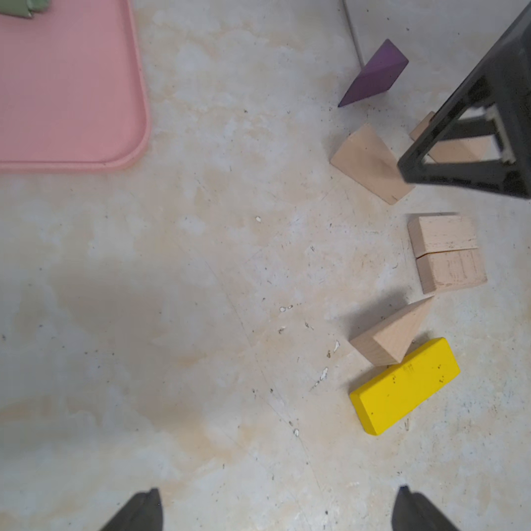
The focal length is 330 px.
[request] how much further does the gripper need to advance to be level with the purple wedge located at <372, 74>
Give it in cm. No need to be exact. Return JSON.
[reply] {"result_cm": 26}
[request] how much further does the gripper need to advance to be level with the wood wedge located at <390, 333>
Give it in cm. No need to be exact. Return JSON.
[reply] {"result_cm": 13}
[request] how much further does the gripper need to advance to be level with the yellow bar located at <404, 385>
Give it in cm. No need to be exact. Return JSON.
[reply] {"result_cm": 13}
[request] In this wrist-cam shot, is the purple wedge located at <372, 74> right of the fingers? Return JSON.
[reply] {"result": true}
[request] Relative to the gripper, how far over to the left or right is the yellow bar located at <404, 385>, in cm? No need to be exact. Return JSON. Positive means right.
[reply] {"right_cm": 10}
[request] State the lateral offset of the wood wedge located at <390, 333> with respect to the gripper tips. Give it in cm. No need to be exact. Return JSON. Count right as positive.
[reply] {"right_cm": 9}
